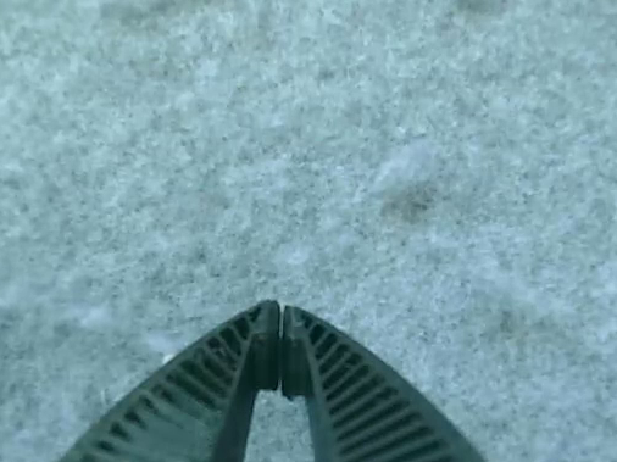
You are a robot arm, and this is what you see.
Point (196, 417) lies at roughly 3.6 inches from the camera.
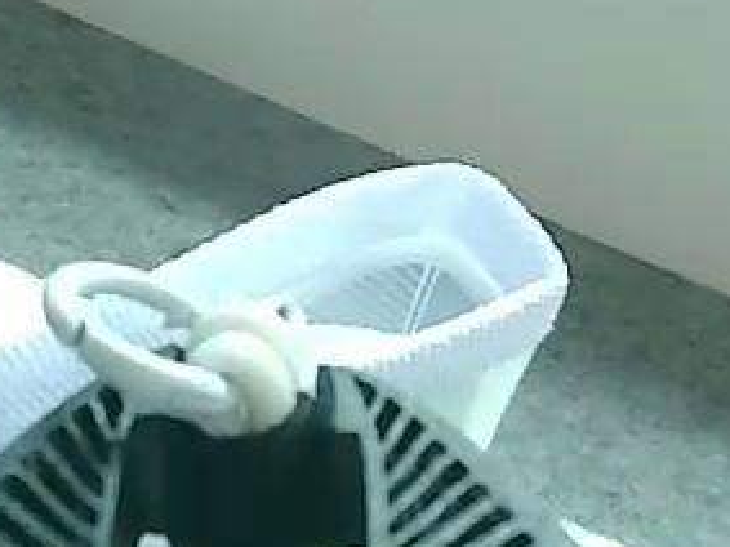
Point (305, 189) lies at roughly 20.8 inches from the camera.
